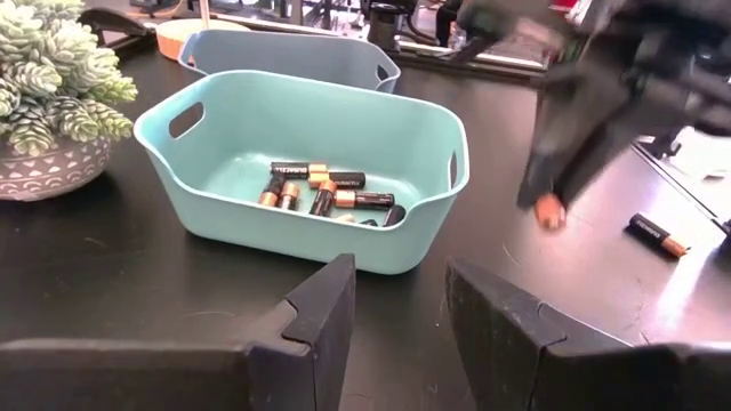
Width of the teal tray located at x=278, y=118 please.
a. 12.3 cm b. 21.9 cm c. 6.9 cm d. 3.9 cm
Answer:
b
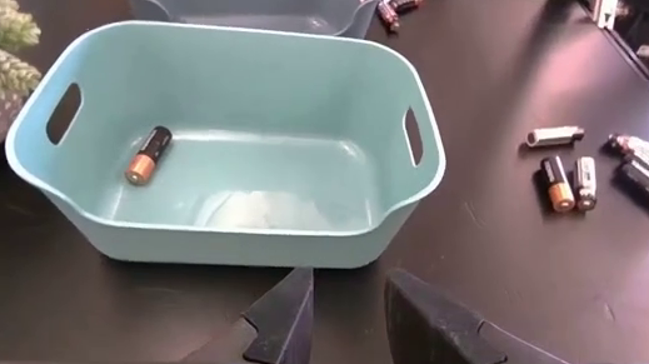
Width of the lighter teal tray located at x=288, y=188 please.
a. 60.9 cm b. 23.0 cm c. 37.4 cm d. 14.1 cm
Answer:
d
